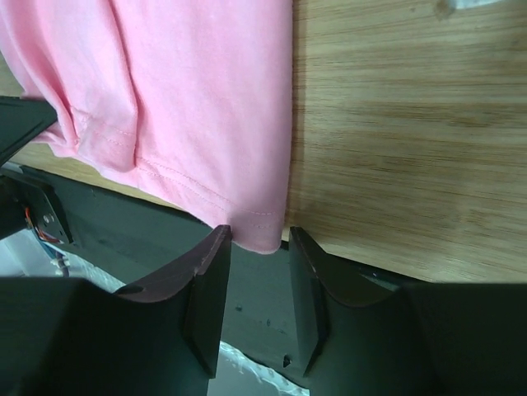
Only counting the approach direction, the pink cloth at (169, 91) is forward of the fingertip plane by 5.1cm.
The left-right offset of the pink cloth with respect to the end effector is 4.2cm to the left.
